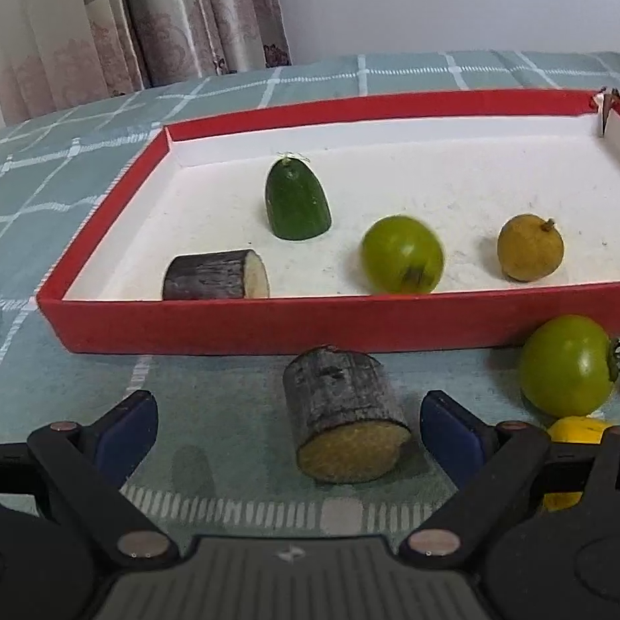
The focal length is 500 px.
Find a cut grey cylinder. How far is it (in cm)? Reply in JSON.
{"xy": [347, 420], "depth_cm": 13.3}
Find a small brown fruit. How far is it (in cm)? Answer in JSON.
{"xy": [528, 243], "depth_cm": 18.9}
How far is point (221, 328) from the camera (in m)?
0.186
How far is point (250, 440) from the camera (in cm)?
17.0
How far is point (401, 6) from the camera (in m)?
1.021
